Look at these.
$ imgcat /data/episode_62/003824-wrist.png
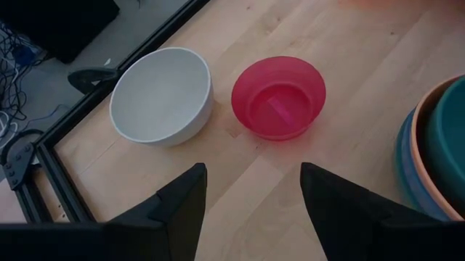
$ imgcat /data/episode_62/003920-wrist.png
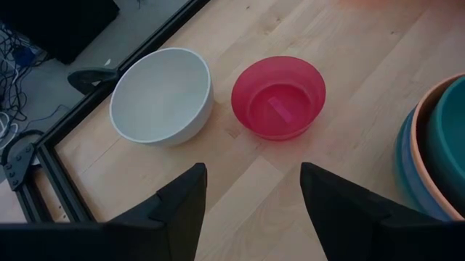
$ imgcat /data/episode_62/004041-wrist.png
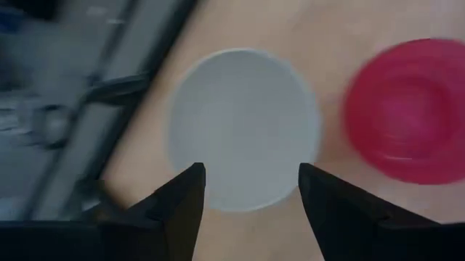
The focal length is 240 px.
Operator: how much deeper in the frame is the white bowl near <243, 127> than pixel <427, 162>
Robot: 7.1 cm
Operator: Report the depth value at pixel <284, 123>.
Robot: 26.8 cm
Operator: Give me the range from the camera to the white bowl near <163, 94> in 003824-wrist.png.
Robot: 38.5 cm
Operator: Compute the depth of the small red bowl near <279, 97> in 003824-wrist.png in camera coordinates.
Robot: 34.3 cm
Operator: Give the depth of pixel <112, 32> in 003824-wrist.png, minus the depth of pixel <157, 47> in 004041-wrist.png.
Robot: 148.4 cm
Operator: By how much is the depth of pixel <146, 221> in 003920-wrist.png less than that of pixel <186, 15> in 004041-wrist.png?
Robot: 25.3 cm
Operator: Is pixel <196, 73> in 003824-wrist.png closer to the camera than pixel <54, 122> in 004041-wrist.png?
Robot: yes
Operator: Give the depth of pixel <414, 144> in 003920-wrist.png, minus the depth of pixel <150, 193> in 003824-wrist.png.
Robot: -15.4 cm
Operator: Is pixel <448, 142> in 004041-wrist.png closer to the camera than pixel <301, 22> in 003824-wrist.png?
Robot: yes
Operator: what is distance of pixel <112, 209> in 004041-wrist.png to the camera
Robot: 32.8 cm
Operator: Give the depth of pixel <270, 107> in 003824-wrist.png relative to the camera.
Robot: 34.1 cm
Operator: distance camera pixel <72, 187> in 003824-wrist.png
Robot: 36.3 cm
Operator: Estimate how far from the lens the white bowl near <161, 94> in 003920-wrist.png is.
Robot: 38.5 cm
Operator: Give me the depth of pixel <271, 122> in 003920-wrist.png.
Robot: 33.0 cm
